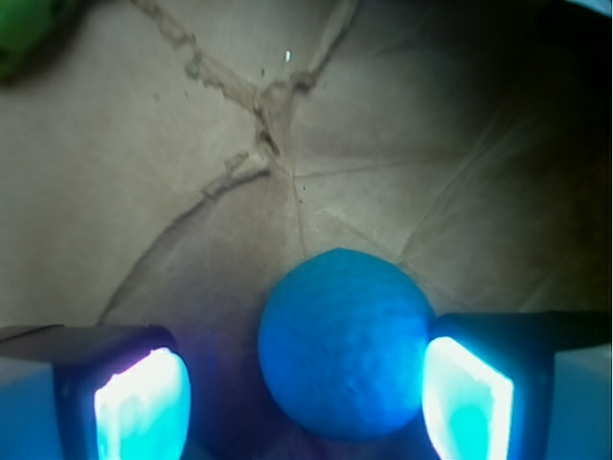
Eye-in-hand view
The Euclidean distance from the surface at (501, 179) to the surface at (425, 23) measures 47 mm.
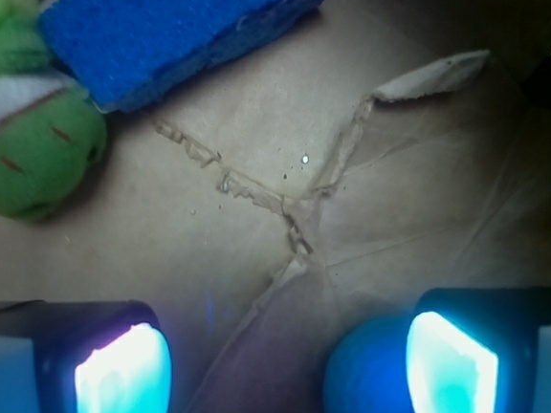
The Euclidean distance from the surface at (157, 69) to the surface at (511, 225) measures 107 mm.
